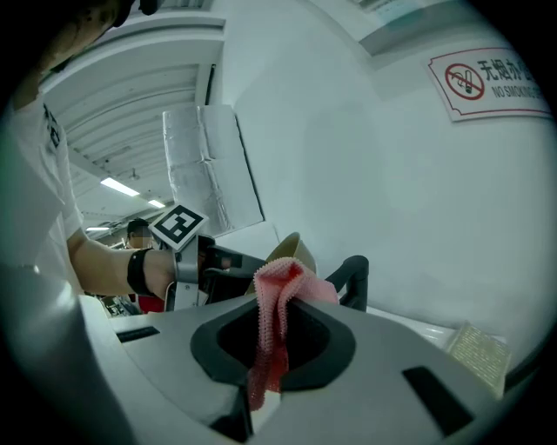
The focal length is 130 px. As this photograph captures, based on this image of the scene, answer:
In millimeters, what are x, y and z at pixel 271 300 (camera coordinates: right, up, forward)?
(-5, -52, 82)

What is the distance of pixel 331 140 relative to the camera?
26.0cm

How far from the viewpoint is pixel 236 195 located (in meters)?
0.579

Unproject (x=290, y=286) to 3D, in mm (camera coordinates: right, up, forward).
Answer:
(9, -46, 91)

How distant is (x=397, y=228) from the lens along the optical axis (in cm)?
20.0

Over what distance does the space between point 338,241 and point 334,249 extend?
3.2 cm

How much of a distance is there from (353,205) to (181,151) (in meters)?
0.679

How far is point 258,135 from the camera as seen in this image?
0.470 meters

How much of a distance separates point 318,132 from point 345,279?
326 mm

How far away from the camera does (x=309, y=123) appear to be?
286mm

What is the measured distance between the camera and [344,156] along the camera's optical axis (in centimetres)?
25.1

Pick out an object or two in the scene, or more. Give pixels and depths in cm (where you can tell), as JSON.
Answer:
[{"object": "cloth", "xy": [277, 305], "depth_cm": 8.4}, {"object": "bowl", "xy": [291, 249]}]

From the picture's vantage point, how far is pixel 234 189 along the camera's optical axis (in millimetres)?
575

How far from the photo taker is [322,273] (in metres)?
0.415

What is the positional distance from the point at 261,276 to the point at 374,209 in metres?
0.261

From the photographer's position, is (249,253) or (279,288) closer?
(279,288)

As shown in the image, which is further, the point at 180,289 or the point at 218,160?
the point at 218,160
